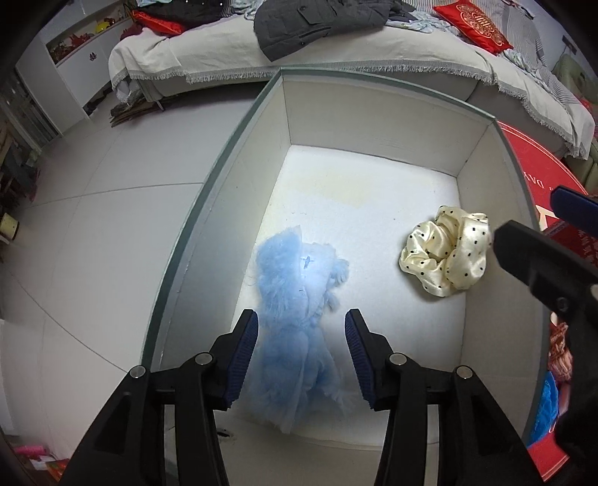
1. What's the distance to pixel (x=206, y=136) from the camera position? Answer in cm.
Approx. 86.9cm.
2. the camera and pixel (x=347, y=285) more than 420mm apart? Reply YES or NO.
NO.
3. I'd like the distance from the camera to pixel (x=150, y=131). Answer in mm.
Approx. 963mm.
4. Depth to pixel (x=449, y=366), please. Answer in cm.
Approx. 14.5cm.
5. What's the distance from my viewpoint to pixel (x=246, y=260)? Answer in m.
Approx. 0.180m.
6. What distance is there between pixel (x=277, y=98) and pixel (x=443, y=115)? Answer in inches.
Approx. 5.8in.
